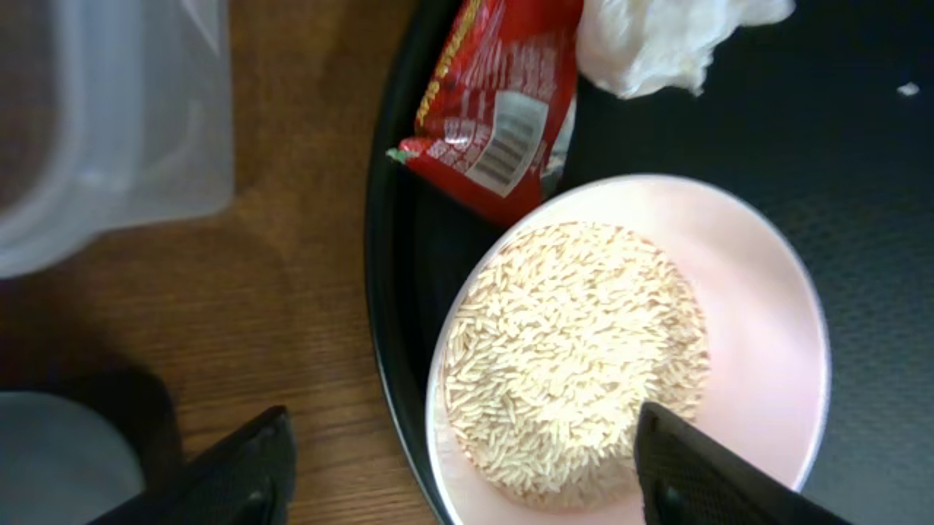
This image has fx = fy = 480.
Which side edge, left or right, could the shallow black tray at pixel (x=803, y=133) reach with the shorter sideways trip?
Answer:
right
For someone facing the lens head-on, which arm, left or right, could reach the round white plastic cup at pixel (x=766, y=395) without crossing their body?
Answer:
left
